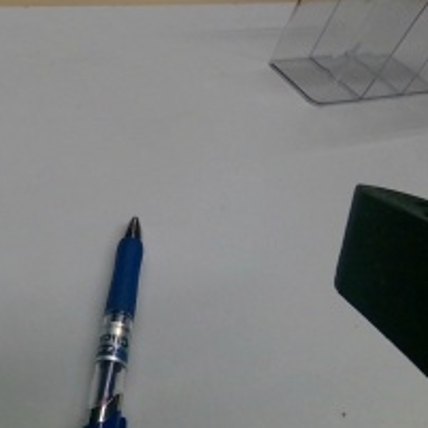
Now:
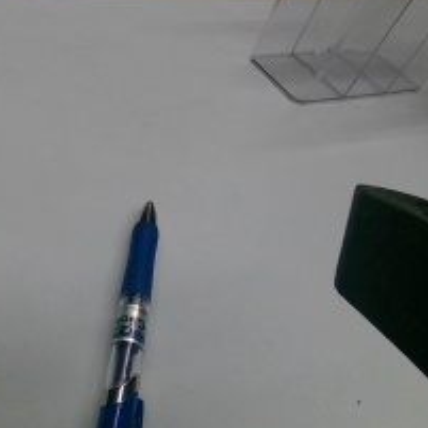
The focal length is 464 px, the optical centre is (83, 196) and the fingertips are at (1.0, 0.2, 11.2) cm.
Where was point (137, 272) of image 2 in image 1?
[121, 288]
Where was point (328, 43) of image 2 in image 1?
[346, 47]
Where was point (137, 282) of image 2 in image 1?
[121, 299]
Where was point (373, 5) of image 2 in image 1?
[390, 10]
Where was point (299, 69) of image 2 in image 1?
[317, 72]
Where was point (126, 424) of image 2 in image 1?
out of view
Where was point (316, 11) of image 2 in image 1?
[333, 16]
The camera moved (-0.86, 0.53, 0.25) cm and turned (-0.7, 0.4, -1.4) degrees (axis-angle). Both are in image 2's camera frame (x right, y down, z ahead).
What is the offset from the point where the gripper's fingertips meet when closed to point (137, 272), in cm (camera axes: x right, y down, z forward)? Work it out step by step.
In image 1: (121, 288)
Lens distortion: small
With the camera's turn undone = (121, 288) rotated by (0.7, -0.4, 1.4) degrees = (115, 283)
Shift in x = 115 - 137 = -22 px
Pixels from centre = 115 - 83 = 32 px
Depth = (focal length · move right - pixels from centre · move ahead) / shift = (464 · (-0.86) - 32 · 0.25) / (-22) = (-399.04 - 8) / (-22) = -407.04 / (-22) = 18.5 cm
Right of the camera = (x - centre x) · depth / focal length = (137 - 83) · 18.5 / 464 = 2.2 cm
Down from the camera = (y - centre y) · depth / focal length = (272 - 196) · 18.5 / 464 = 3.0 cm
From the fingertips = (right, down, depth) - fingertips = (2.2, 3.0, 18.5) - (1.0, 0.2, 11.2) = (1.2, 2.8, 7.3) cm
Is that point where the fingertips would close? no
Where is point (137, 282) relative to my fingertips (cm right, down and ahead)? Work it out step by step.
In image 1: (121, 299)
Lens distortion: small
With the camera's turn undone = (121, 299) rotated by (0.7, -0.4, 1.4) degrees = (115, 294)
Shift in x = 115 - 137 = -22 px
Pixels from centre = 115 - 83 = 32 px
Depth = (focal length · move right - pixels from centre · move ahead) / shift = (464 · (-0.86) - 32 · 0.25) / (-22) = (-399.04 - 8) / (-22) = -407.04 / (-22) = 18.5 cm
Right of the camera = (x - centre x) · depth / focal length = (137 - 83) · 18.5 / 464 = 2.2 cm
Down from the camera = (y - centre y) · depth / focal length = (282 - 196) · 18.5 / 464 = 3.4 cm
From the fingertips = (right, down, depth) - fingertips = (2.2, 3.4, 18.5) - (1.0, 0.2, 11.2) = (1.2, 3.2, 7.3) cm
Is that point where the fingertips would close? no
